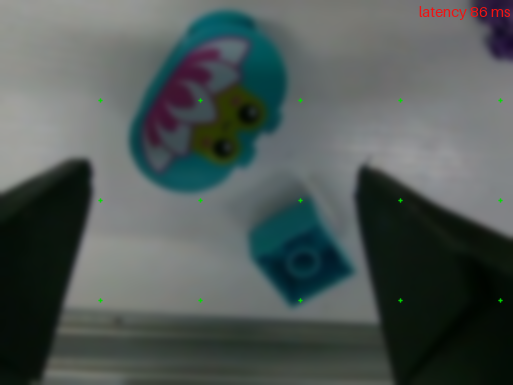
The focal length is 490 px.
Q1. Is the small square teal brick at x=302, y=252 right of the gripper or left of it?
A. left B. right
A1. B. right

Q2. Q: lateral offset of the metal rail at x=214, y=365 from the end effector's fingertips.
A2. left by 0.7 centimeters

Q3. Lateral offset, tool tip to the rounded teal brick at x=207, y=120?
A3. left by 0.5 centimeters

